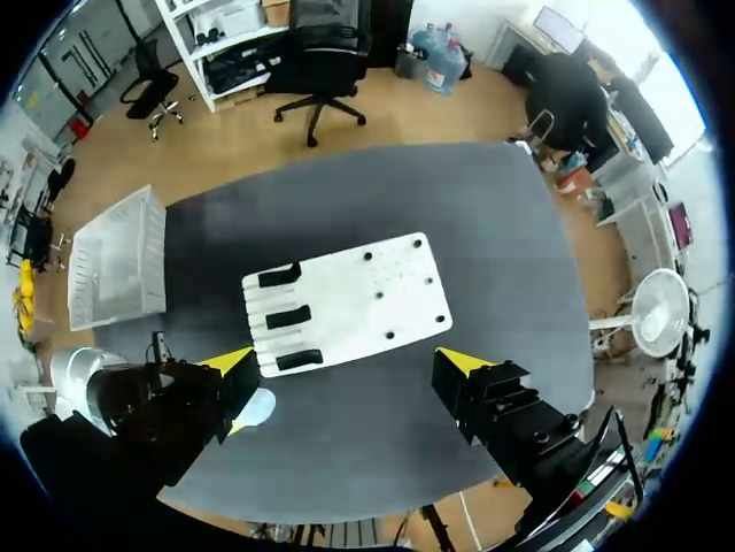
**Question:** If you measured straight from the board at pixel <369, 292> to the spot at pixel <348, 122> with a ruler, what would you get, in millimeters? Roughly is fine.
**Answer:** Approx. 1380 millimeters

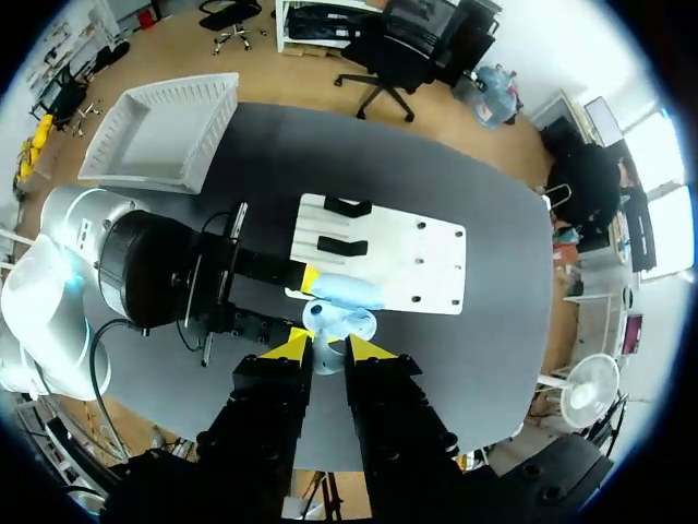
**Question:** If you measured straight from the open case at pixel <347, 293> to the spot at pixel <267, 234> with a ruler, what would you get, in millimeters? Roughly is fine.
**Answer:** Approx. 229 millimeters

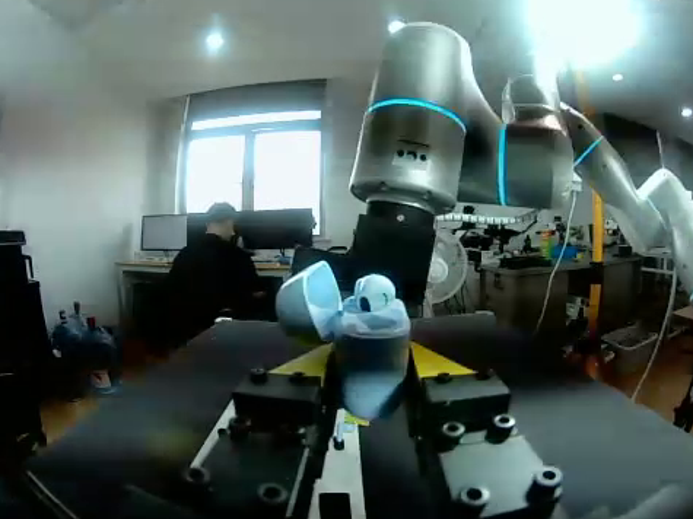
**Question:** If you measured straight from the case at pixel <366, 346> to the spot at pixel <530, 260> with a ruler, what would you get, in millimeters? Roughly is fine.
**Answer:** Approx. 1743 millimeters

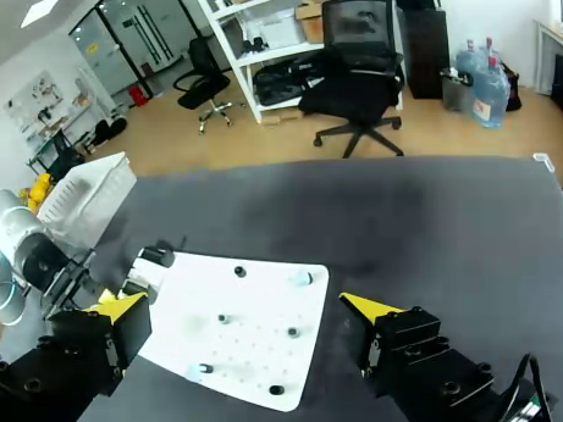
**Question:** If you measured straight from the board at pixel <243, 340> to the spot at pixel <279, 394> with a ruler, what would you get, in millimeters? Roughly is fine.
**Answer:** Approx. 72 millimeters

